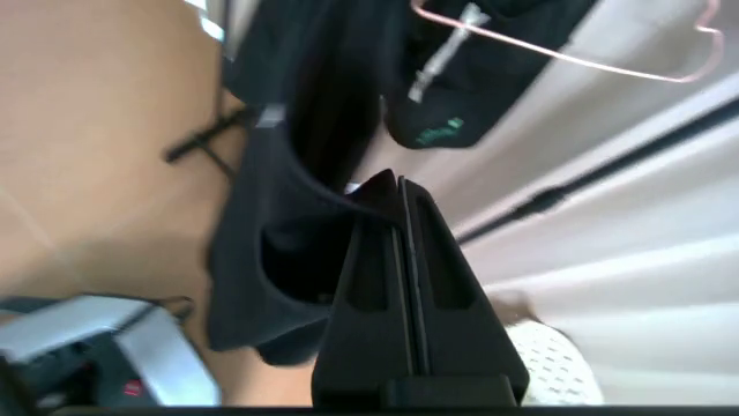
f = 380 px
the surface at <106, 357> vs the surface at <144, 38> nearer: the surface at <106, 357>
the surface at <106, 357> → the surface at <144, 38> length: 1.112 m
distance camera to the surface at <251, 75>: 0.594 m
front-most of the surface at <564, 210>, the surface at <222, 173>: the surface at <564, 210>
